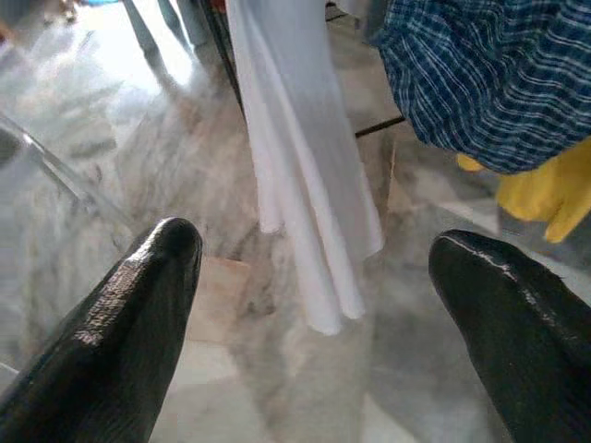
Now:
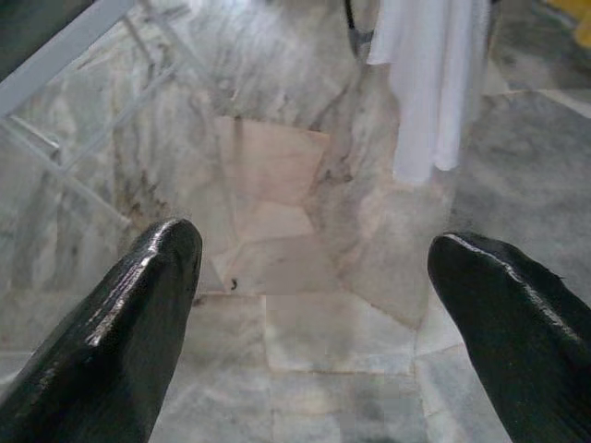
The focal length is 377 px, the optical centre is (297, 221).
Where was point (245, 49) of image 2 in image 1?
[167, 180]
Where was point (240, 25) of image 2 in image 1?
[163, 157]
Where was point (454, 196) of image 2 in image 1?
[375, 322]
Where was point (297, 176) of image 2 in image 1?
[220, 312]
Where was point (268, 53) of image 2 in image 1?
[189, 183]
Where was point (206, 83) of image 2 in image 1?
[130, 217]
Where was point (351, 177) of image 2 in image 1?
[274, 309]
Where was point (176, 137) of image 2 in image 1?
[97, 278]
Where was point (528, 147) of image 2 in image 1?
hidden
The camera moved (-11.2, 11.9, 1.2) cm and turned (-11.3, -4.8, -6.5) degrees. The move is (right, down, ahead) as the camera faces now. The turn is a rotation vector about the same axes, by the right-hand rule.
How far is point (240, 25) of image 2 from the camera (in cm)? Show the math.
Same point in image 1: (163, 157)
Lens distortion: small
Without the rotation = (163, 157) rotated by (11.3, 4.8, 6.5) degrees = (204, 66)
Disparity in y = 66 - 25 = 41 px
Pixels from centre = 66 - 221 = -155 px
Depth = (focal length · move down - pixels from centre · move ahead) / disparity = (377 · 11.9 - (-155) · 1.2) / 41 = (4486.3 - (-186)) / 41 = 4672.3 / 41 = 114.0 cm
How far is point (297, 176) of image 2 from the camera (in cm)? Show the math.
Same point in image 1: (220, 312)
Lens distortion: small
Without the rotation = (220, 312) rotated by (11.3, 4.8, 6.5) degrees = (249, 228)
Disparity in y = 228 - 176 = 52 px
Pixels from centre = 228 - 221 = 7 px
Depth = (focal length · move down - pixels from centre · move ahead) / disparity = (377 · 11.9 - 7 · 1.2) / 52 = (4486.3 - 8.4) / 52 = 4477.9 / 52 = 86.1 cm
